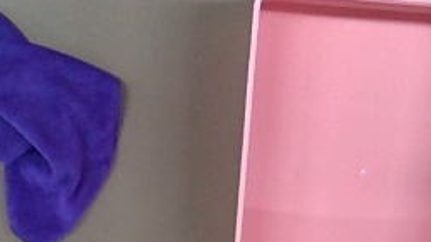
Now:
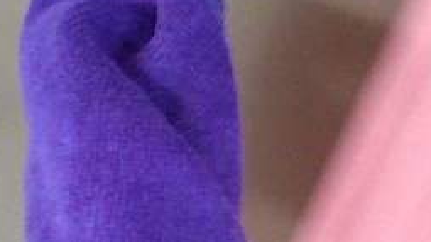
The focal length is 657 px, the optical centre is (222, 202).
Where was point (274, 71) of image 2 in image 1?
[205, 83]
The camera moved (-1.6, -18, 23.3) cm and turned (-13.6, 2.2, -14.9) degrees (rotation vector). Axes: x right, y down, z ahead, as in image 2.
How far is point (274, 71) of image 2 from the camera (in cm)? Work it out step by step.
Match in image 1: (205, 83)
Lens distortion: small
Corrected for the turn = (205, 83) rotated by (13.6, -2.2, 14.9) degrees = (233, -91)
Shift in y = -91 - 71 = -162 px
Pixels from centre = -91 - 202 = -293 px
Depth = (focal length · move down - pixels from centre · move ahead) / shift = (657 · (-18) - (-293) · 23.3) / (-162) = (-11826 - (-6826.9)) / (-162) = -4999.1 / (-162) = 30.9 cm
